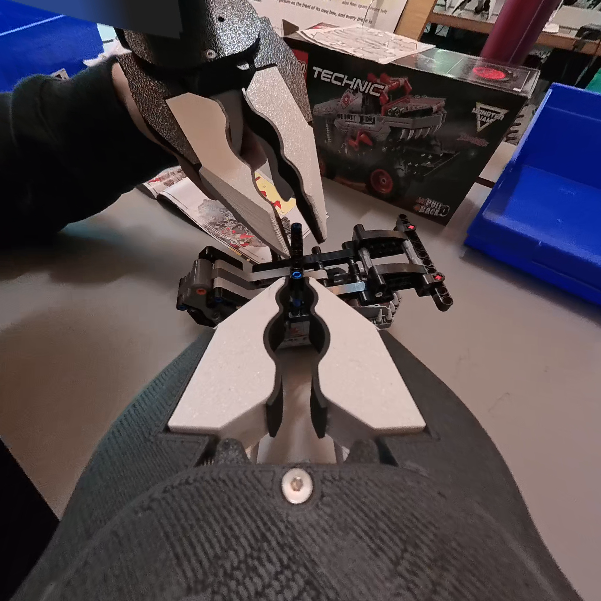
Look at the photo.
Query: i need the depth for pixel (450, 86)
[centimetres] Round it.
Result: 26 centimetres
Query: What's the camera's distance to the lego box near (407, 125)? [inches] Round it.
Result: 12 inches
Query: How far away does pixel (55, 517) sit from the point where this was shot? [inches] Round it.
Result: 8 inches
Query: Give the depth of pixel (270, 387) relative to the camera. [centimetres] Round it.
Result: 7 centimetres
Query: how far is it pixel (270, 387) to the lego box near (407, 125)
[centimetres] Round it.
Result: 34 centimetres
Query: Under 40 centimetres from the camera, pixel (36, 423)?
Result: yep
